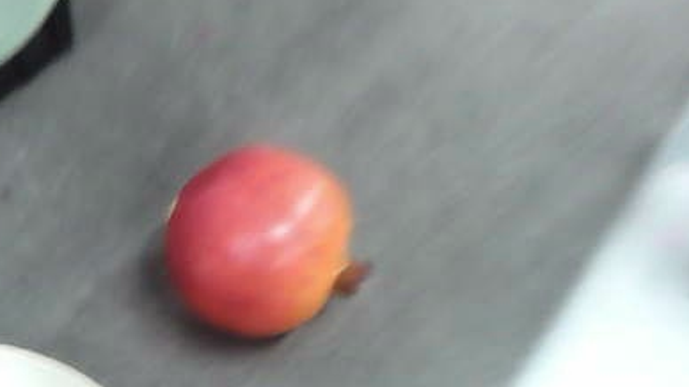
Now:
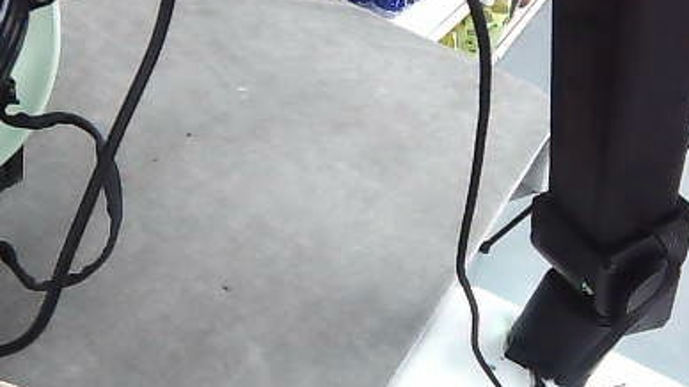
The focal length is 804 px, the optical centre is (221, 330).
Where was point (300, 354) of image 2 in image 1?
[431, 281]
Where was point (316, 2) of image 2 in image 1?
out of view
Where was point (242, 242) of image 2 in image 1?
[357, 118]
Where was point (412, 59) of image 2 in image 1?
out of view
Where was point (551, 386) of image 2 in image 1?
out of view
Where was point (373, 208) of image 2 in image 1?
[545, 52]
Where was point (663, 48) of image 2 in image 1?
out of view
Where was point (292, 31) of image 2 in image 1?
out of view
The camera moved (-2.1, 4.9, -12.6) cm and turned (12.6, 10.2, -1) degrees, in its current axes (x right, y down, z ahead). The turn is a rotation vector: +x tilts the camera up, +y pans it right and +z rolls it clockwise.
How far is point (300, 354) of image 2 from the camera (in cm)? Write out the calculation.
In image 1: (431, 281)
Lens distortion: small
With the camera's turn undone = (431, 281) rotated by (-12.6, -10.2, 1) degrees = (284, 461)
Disparity in y = 461 - 354 = 107 px
Pixels from centre = 461 - 330 = 131 px
Depth = (focal length × move down - pixels from centre × move ahead) / disparity = (804 × 4.9 - 131 × (-12.6)) / 107 = (3939.6 - (-1650.6)) / 107 = 5590.2 / 107 = 52.2 cm
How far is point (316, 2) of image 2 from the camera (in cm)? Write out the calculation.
In image 1: out of view, so can't triangulate
Depth ≈ 91.7 cm
